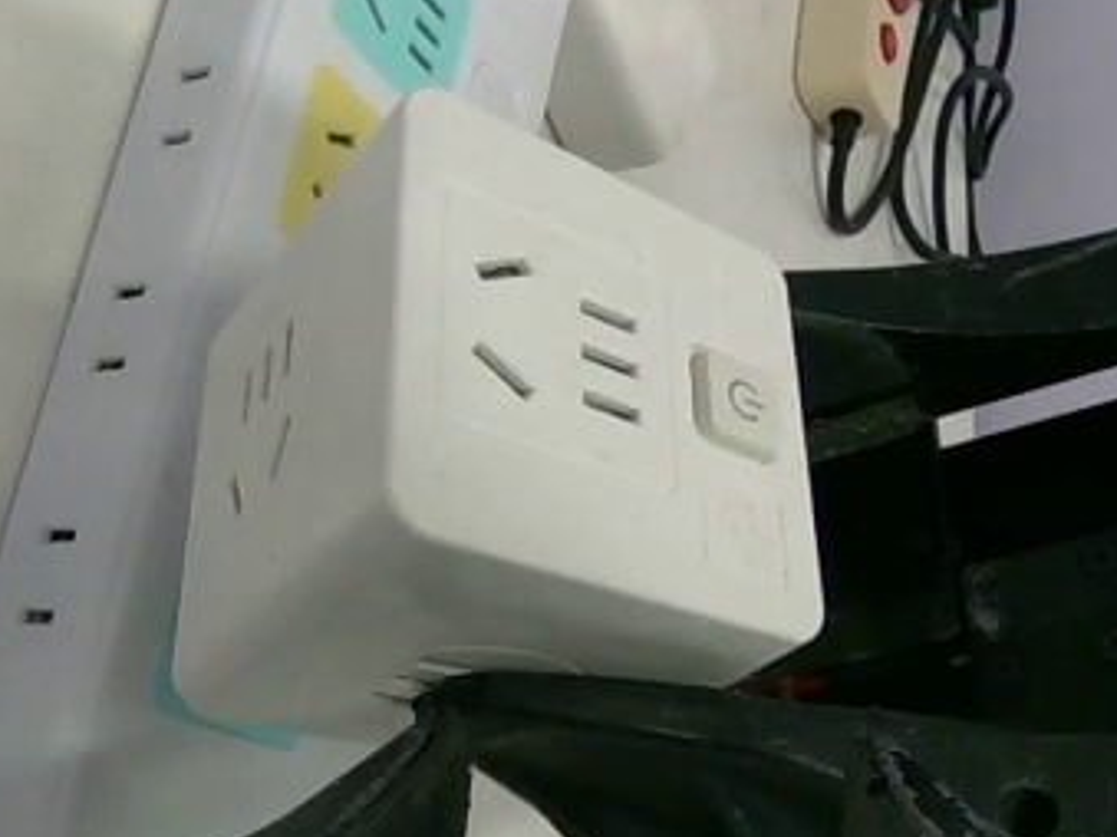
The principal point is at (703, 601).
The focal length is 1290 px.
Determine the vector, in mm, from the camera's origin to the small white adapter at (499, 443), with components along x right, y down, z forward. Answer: (-21, -16, 133)
